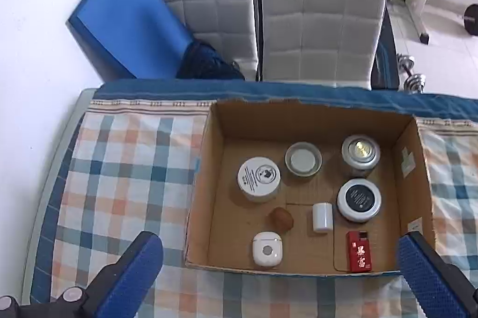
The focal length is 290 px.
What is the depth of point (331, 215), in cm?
44.5
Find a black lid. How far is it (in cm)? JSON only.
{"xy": [359, 200], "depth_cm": 44.7}
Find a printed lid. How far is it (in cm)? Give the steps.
Pixel: (259, 179)
Edge pixels: (248, 159), (269, 196)
Apparent span = sqrt((269 - 248)^2 + (196 - 159)^2) = 43 px
True span: about 6.9 cm
Distance from the camera = focal length * true span / apparent span = 290 * 6.9 / 43 = 46.5 cm
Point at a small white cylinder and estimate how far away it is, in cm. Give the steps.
Pixel: (322, 216)
Edge pixels: (321, 202), (323, 232)
Apparent span = sqrt((323 - 321)^2 + (232 - 202)^2) = 30 px
True span: about 4.8 cm
Distance from the camera = focal length * true span / apparent span = 290 * 4.8 / 30 = 46.4 cm
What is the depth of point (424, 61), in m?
1.683
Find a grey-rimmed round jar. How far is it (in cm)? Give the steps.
Pixel: (304, 159)
Edge pixels: (290, 146), (316, 172)
Apparent span = sqrt((316 - 290)^2 + (172 - 146)^2) = 37 px
True span: about 6.4 cm
Distance from the camera = focal length * true span / apparent span = 290 * 6.4 / 37 = 50.2 cm
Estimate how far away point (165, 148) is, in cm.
51.9
